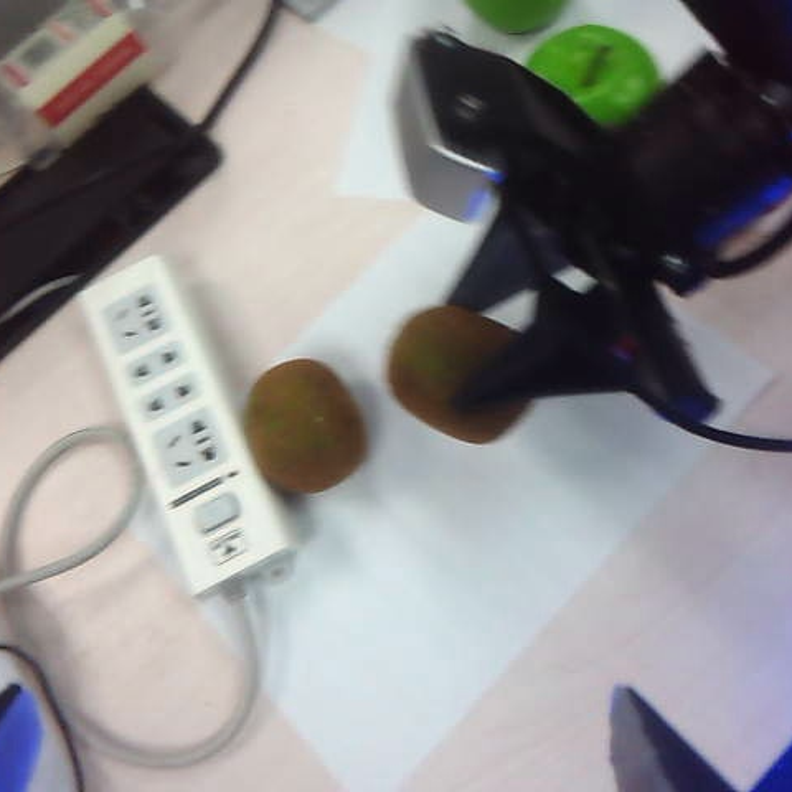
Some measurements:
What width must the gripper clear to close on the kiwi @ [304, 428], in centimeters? Something like 5.7 centimeters.
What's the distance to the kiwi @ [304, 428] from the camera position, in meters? It's 0.370 meters away.
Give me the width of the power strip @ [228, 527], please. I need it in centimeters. Just about 5.6 centimeters.
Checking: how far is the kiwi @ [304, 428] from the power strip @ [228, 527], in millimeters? The distance is about 64 millimeters.
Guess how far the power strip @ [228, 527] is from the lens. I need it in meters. Somewhere near 0.378 meters.
